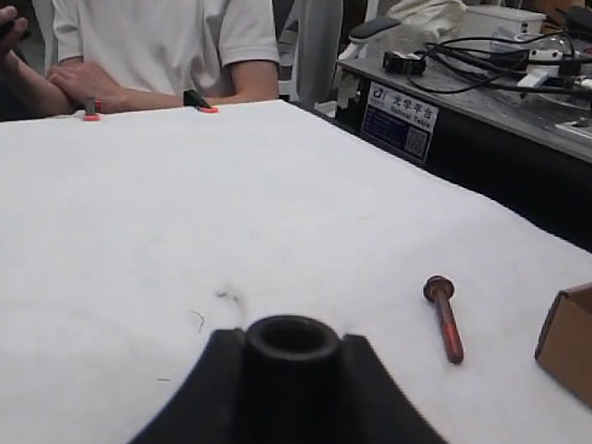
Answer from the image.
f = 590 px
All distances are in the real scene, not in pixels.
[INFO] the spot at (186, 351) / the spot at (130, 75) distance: 79.5 centimetres
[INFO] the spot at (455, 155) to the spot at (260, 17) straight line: 52.5 centimetres
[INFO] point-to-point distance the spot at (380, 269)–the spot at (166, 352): 17.7 centimetres
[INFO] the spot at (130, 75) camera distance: 101.8 centimetres
